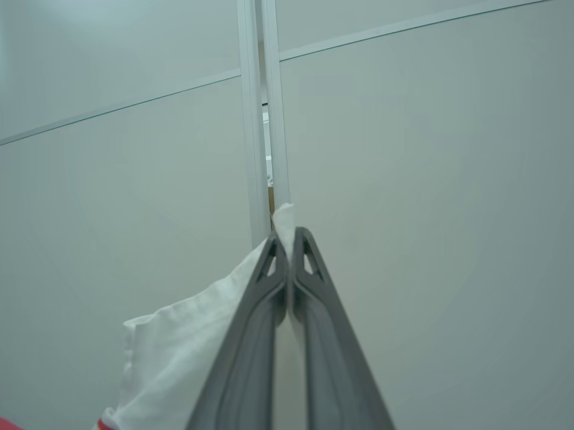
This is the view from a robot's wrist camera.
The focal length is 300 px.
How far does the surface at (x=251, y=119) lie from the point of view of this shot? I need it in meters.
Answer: Roughly 0.602 meters from the viewpoint.
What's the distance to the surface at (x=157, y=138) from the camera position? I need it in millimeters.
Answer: Looks like 660 millimeters.
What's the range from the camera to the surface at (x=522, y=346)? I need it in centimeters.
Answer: About 43.8 centimeters.
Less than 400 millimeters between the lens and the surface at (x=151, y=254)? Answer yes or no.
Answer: no
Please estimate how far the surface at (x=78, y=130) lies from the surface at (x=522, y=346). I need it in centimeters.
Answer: Around 101.9 centimeters.
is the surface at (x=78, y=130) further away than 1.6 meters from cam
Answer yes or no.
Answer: no
